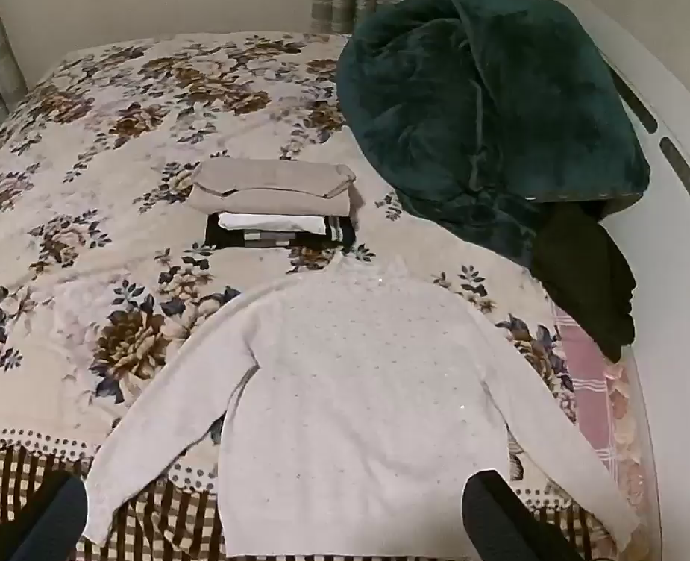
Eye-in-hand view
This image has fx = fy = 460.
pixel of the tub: not visible
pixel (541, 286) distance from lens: 925 mm
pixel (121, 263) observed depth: 840 mm
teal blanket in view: yes
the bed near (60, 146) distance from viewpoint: 1076 mm
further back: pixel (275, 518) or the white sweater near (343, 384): the white sweater near (343, 384)
